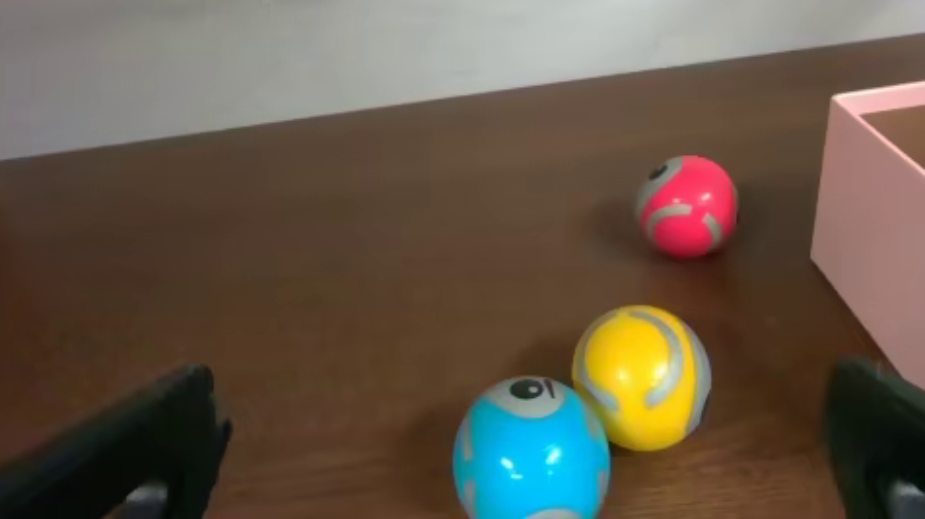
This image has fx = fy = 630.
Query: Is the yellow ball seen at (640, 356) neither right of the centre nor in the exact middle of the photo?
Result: No.
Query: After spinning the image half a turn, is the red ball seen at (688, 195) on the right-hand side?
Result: No.
